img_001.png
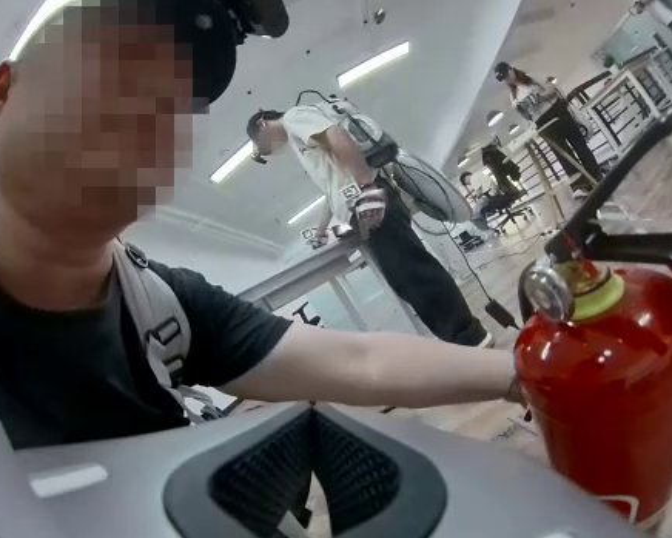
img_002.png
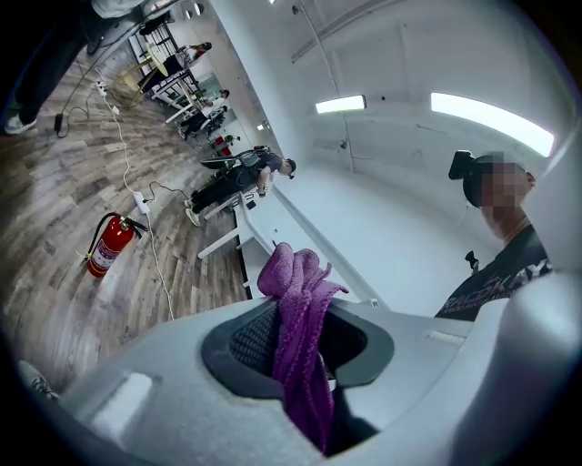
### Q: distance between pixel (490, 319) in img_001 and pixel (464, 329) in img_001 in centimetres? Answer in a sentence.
Measured in 3D, the distance from pixel (490, 319) in img_001 to pixel (464, 329) in img_001 is 32.7 centimeters.

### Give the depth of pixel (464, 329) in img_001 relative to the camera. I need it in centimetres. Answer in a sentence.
Judging by eye, pixel (464, 329) in img_001 is 85.8 centimeters from the camera.

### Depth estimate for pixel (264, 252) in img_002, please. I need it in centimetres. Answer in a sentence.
The z-distance from the camera to pixel (264, 252) in img_002 is 237.3 centimeters.

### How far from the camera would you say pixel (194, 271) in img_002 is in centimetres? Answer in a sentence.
Pixel (194, 271) in img_002 sits 117.5 centimeters from the camera.

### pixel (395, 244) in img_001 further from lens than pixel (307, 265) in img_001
No.

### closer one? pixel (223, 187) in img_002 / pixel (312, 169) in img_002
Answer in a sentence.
Checking pixel (223, 187) in img_002 against pixel (312, 169) in img_002, the one with less depth is pixel (223, 187) in img_002.

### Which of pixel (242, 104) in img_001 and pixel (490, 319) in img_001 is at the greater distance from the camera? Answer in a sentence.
Of pixel (242, 104) in img_001 and pixel (490, 319) in img_001, the camera is farther from pixel (242, 104) in img_001.

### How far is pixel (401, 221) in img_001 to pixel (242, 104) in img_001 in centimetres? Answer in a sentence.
Pixel (401, 221) in img_001 and pixel (242, 104) in img_001 sit about 343.5 centimeters from each other.

